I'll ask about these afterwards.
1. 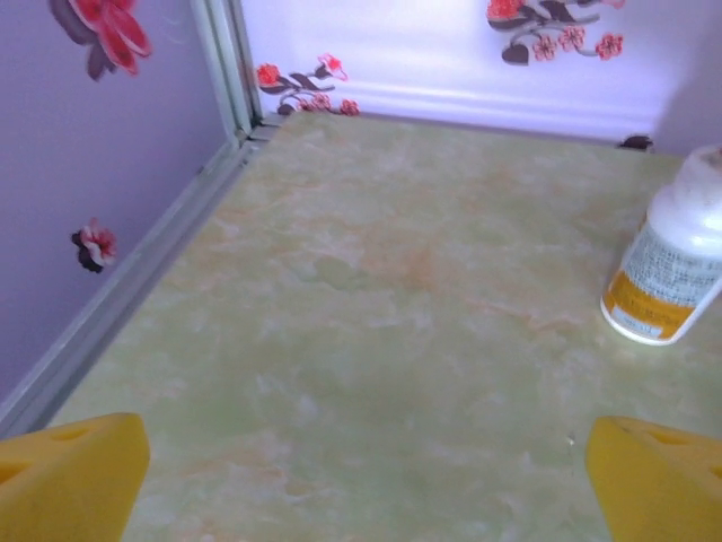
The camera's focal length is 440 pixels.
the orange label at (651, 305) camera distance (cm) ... 24.4
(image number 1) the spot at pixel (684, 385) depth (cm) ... 24.3
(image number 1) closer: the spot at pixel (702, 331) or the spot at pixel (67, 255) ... spot at pixel (702, 331)
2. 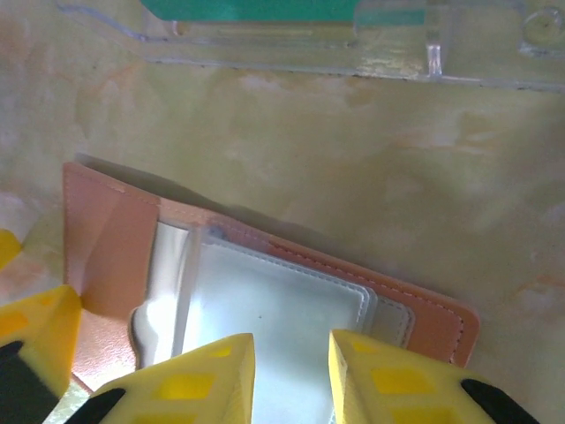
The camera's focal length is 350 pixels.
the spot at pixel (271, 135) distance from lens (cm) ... 10.4
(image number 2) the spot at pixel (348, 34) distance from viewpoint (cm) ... 9.0
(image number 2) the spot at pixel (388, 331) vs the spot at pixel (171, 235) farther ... spot at pixel (171, 235)
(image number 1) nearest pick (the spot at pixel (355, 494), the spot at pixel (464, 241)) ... spot at pixel (355, 494)
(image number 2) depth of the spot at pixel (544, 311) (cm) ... 7.8
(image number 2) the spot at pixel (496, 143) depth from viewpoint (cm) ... 7.8
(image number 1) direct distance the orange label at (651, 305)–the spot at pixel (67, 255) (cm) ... 38.7
